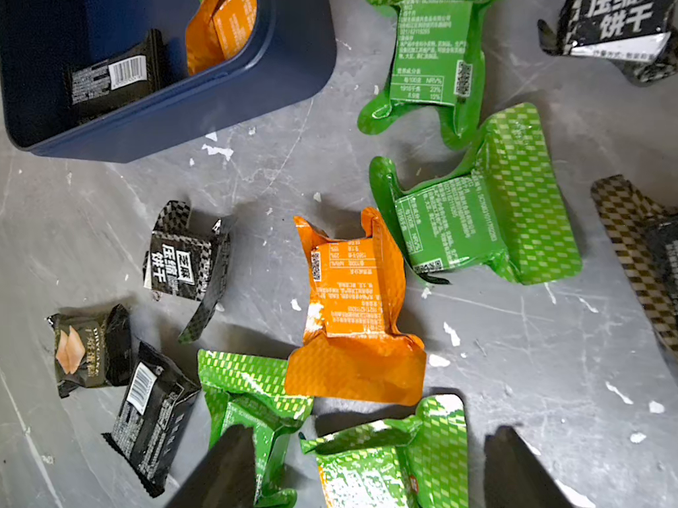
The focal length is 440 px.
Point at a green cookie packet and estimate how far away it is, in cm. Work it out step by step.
Pixel: (390, 464)
Edge pixels: (325, 499), (468, 491)
Size in pixels = sqrt((468 - 325)^2 + (499 - 491)^2) = 143 px
Real size ≈ 6.5 cm
Depth = focal length * real size / size in pixels = 440 * 6.5 / 143 = 20.0 cm
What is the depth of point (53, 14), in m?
0.287
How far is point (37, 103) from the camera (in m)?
0.266
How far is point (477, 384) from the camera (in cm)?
20.0
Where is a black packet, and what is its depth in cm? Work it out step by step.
Pixel: (144, 436)
Edge pixels: (131, 466), (173, 362)
Size in pixels = sqrt((173 - 131)^2 + (466 - 362)^2) = 112 px
Real size ≈ 6.8 cm
Depth = focal length * real size / size in pixels = 440 * 6.8 / 112 = 26.7 cm
